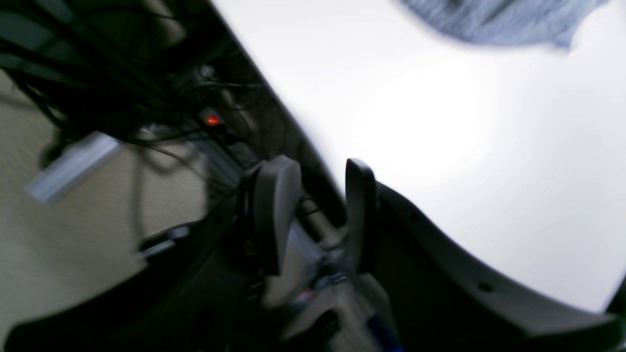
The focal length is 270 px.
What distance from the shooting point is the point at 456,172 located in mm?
257

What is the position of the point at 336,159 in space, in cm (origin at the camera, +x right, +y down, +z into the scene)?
(1.7, -1.4, 20.9)

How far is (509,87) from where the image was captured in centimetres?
26.1

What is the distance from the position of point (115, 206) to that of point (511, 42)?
3.501 ft

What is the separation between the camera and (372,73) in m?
0.210

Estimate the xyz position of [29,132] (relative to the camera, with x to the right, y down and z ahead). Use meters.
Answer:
(-0.827, -0.129, 0.764)

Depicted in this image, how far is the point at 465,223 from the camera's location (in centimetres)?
27.2

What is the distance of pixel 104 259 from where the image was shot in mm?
883

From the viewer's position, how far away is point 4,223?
76.9cm

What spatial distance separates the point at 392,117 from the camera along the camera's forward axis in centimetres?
22.3

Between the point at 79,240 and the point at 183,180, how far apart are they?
362mm

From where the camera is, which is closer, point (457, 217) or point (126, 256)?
point (457, 217)

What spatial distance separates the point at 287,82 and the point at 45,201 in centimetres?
101.3

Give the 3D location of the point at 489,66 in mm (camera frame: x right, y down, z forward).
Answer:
(164, -102, 249)

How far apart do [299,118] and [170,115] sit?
2.558 feet

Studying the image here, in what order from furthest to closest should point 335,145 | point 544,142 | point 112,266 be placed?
point 112,266 → point 544,142 → point 335,145

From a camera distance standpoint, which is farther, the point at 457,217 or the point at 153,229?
the point at 153,229

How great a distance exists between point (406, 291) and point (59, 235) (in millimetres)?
1125

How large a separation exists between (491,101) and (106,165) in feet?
3.341

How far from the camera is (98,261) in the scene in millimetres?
876

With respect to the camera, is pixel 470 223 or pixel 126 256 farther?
pixel 126 256

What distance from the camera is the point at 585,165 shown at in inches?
12.88

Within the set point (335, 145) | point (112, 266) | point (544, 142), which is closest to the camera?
point (335, 145)
